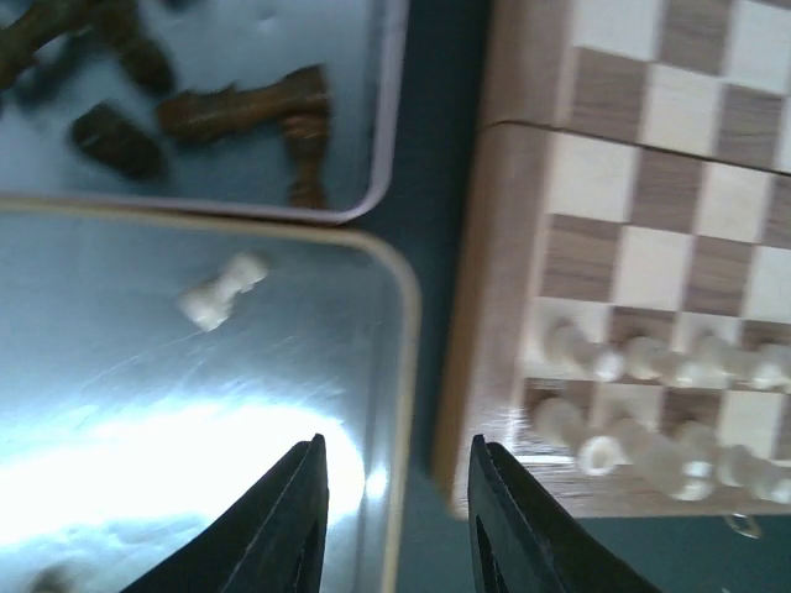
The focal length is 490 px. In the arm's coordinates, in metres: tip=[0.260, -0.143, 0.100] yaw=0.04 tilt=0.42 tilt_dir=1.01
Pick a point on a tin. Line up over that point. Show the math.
Tin: at (407, 324)
Going straight down, the gripper lands at: (343, 363)
Gap right in the image: about 0.011 m
Gap up in the image: about 0.023 m
Image right, in the arm's axes = (cos(yaw), sin(yaw)) = (cos(0.04), sin(0.04)) = (0.999, 0.040)
Image up, in the arm's axes = (-sin(yaw), cos(yaw)) = (-0.040, 0.999)
Move = gap right * image right + gap up * image up = 0.011 * (0.999, 0.040) + 0.023 * (-0.040, 0.999) = (0.010, 0.023) m
New position = tip + move = (0.260, -0.143) + (0.010, 0.023) = (0.270, -0.120) m
Distance to move = sqrt(0.010^2 + 0.023^2) = 0.025 m
Lined up to begin with (within 0.02 m)? 0.025 >= 0.02, so no
